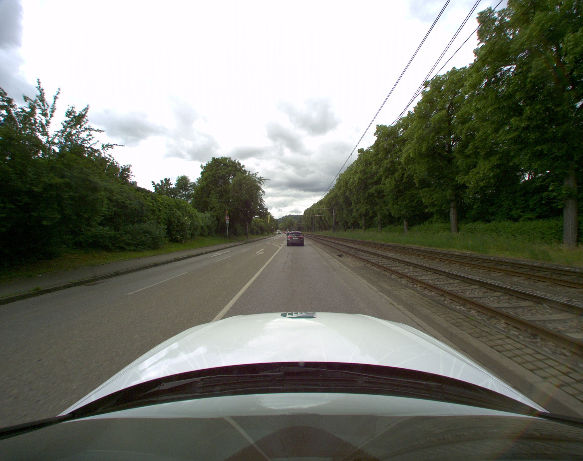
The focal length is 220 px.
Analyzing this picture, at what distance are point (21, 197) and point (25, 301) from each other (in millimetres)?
4171

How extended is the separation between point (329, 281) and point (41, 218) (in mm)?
10727

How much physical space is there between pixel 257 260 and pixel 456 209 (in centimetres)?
1749

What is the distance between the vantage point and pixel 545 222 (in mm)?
11941

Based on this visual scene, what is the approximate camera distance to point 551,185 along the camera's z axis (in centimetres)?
1073

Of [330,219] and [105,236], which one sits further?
[330,219]

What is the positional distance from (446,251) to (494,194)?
23.1 feet

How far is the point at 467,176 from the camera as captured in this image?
15.1 metres

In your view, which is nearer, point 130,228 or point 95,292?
point 95,292

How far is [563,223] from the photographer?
1106 cm

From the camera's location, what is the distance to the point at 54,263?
10.0 meters

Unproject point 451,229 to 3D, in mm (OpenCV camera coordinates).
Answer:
(14017, 14, 19569)

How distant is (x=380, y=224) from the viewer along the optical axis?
3494cm

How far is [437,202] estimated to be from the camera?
19.7 metres

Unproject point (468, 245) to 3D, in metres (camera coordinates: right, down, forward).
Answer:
(10.14, 0.97, 12.79)

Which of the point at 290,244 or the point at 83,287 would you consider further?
the point at 290,244

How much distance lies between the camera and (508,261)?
28.7ft

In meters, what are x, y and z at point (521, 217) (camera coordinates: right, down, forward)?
(14.28, -0.72, 13.78)

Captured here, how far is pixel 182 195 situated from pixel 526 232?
54.7 metres

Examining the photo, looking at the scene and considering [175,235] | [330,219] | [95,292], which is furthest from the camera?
[330,219]

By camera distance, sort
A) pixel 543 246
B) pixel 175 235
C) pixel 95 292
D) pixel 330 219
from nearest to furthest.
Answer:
1. pixel 95 292
2. pixel 543 246
3. pixel 175 235
4. pixel 330 219

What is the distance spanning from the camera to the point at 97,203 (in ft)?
29.8

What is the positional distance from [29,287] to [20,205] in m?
2.90
